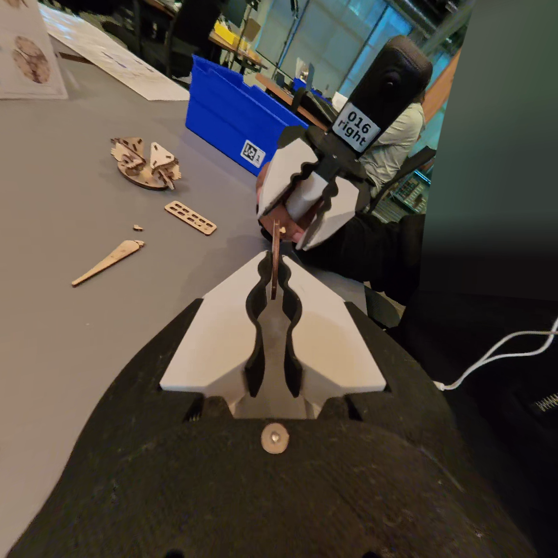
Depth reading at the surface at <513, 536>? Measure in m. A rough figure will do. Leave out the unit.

0.04

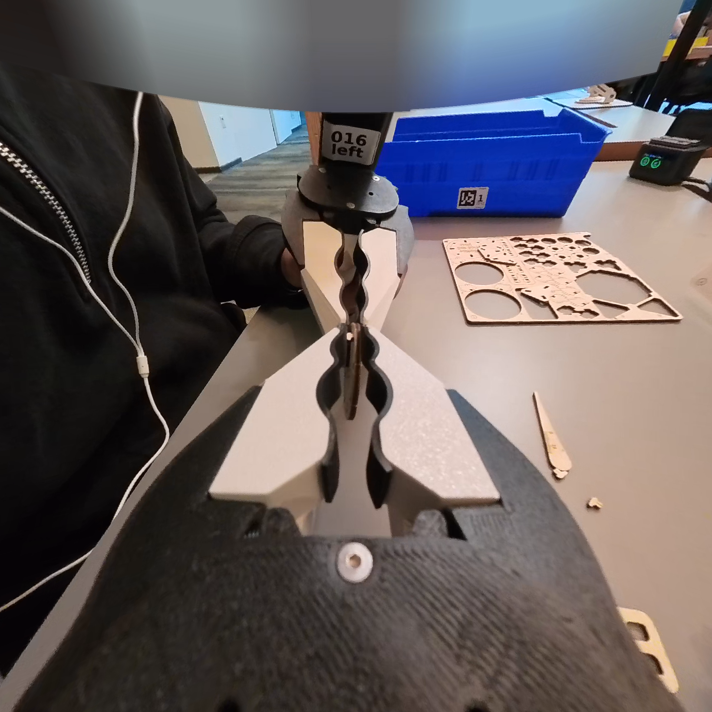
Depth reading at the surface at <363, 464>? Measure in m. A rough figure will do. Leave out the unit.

0.19

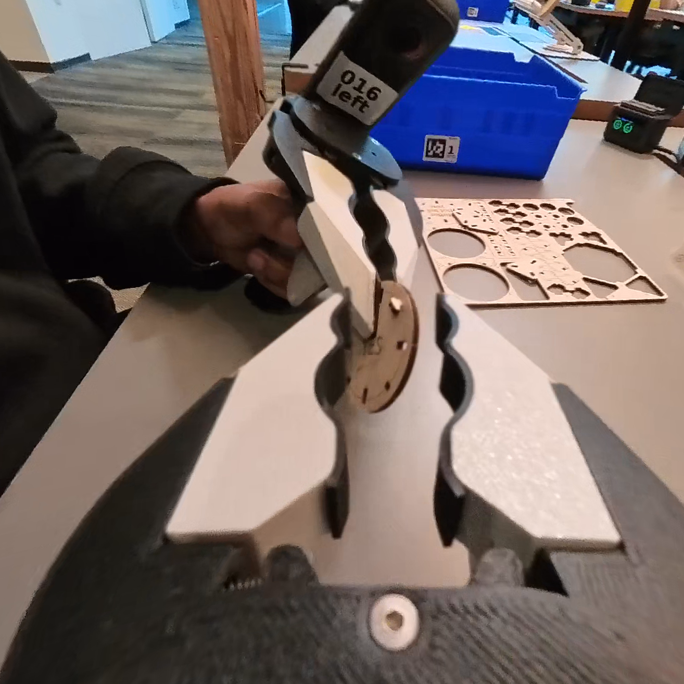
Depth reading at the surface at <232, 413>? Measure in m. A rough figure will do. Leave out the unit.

0.09

